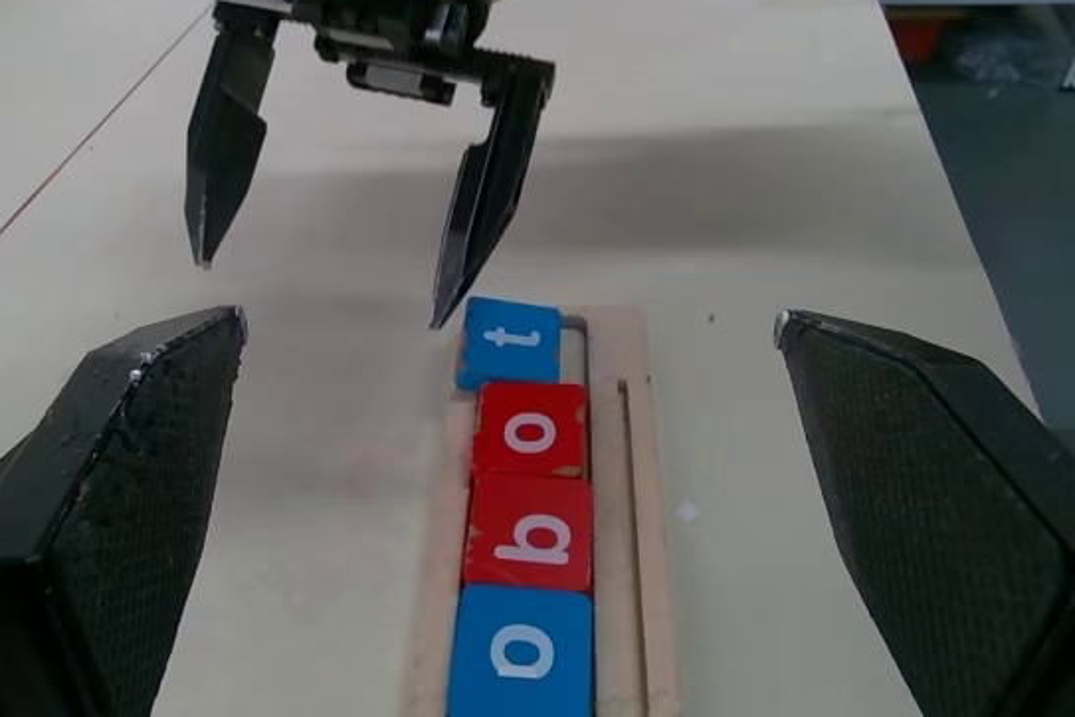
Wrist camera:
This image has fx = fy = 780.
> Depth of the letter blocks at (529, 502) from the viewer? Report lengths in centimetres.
20.5 centimetres.
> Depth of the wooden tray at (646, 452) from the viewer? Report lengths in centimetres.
21.5 centimetres.
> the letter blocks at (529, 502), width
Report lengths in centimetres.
3.2 centimetres.
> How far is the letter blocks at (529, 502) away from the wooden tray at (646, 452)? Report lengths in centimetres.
3.7 centimetres.
